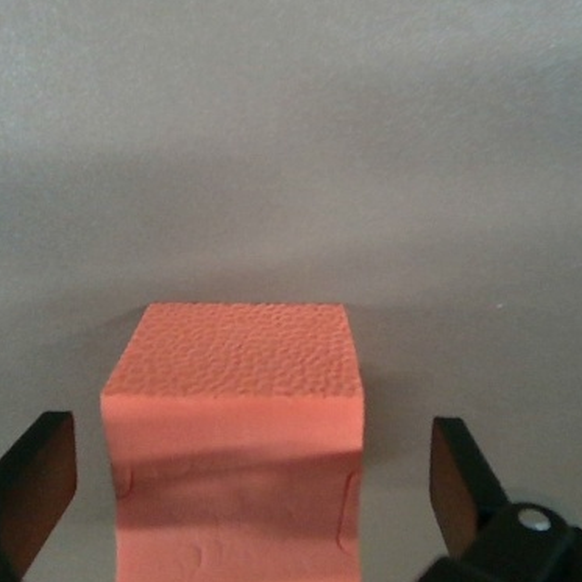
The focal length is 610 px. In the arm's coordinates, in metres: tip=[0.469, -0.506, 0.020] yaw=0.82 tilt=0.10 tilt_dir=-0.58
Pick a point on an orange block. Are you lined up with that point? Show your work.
Orange block: pixel (233, 401)
Spot straight below the gripper: (254, 450)
Gap right in the image ≈ -0.002 m
Gap up in the image ≈ 0.031 m
Image right, in the arm's axes = (cos(yaw), sin(yaw)) = (cos(0.82), sin(0.82)) = (0.682, 0.731)
Image up, in the arm's axes = (-sin(yaw), cos(yaw)) = (-0.731, 0.682)
Move = gap right · image right + gap up · image up = -0.002 · (0.682, 0.731) + 0.031 · (-0.731, 0.682) = (-0.024, 0.020) m
Goal = tip + move = (0.469, -0.506) + (-0.024, 0.020) = (0.445, -0.486) m
Length of the move = √((-0.024)² + 0.020²) = 0.031 m
Lined up (within 0.02 m)? 0.031 ≥ 0.02, so no
